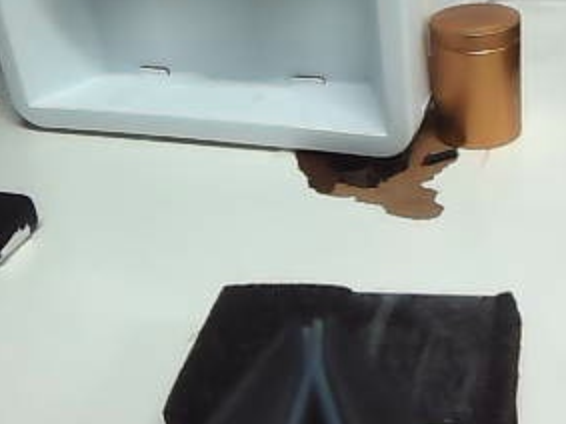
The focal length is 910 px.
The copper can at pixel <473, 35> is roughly 1.7 in across.
